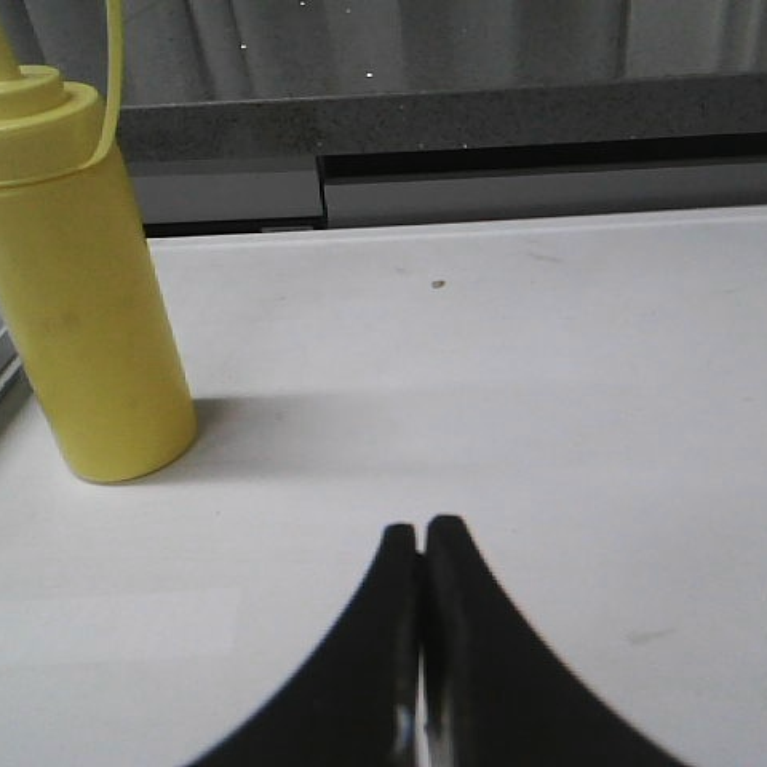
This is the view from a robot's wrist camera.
Does the bottle lie closer than 30 cm to the tips of the claw? -> Yes.
